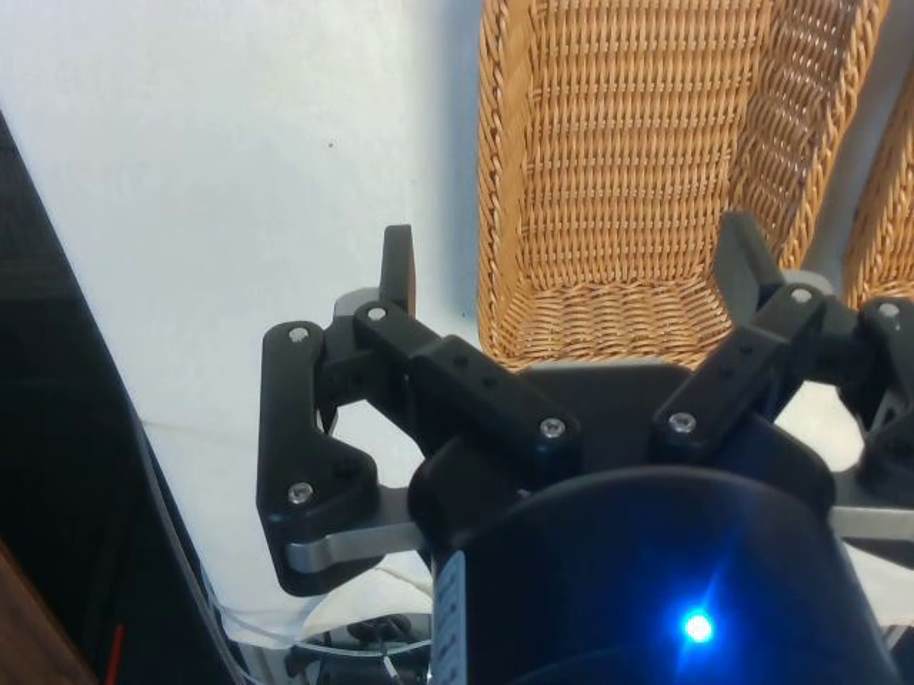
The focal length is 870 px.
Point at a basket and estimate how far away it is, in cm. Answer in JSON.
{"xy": [639, 117], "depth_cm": 51.8}
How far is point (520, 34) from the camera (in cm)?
46.0
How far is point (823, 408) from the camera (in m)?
0.745
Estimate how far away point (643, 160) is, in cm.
53.9
